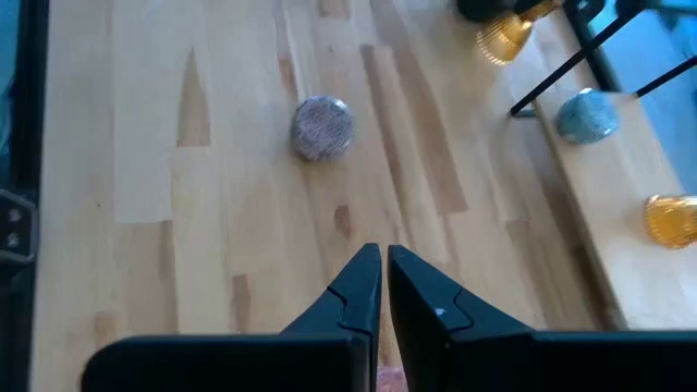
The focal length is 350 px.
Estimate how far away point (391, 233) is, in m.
0.37
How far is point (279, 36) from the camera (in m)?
0.41
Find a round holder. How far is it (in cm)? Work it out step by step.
Pixel: (586, 118)
Edge pixels: (571, 98), (599, 139)
Size in pixels = sqrt((599 - 571)**2 + (139 - 98)**2) = 50 px
True size ~ 5.8 cm
Depth = focal length * true size / size in pixels = 350 * 5.8 / 50 = 40.6 cm
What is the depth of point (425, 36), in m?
0.48
